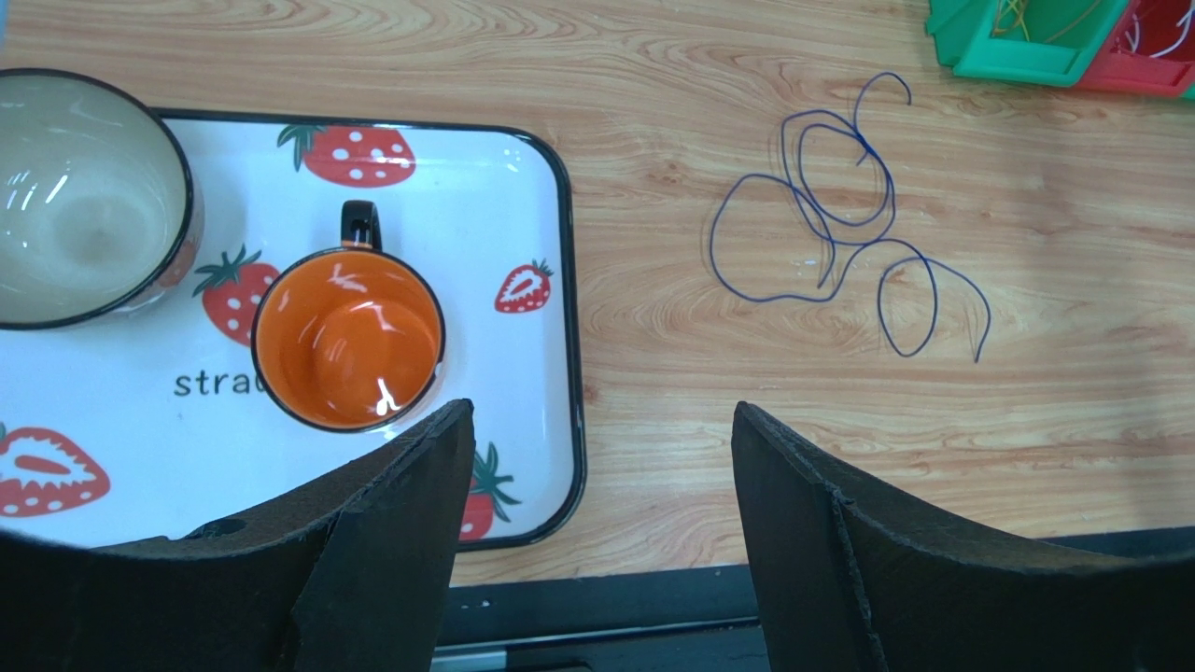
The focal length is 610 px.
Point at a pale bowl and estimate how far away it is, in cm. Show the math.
Pixel: (84, 196)
Endpoints: (96, 80), (96, 315)
Span in pixels = 315 - 80 = 235 px
True span ≈ 11.9 cm
Distance = focal length × true span / span in pixels = 610 × 11.9 / 235 = 30.9 cm
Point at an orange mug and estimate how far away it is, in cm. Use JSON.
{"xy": [348, 340], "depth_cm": 36.0}
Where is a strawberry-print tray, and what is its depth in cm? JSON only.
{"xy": [561, 280], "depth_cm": 40.1}
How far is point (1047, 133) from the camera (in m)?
0.534
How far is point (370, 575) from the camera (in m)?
0.083
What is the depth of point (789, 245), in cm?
45.3
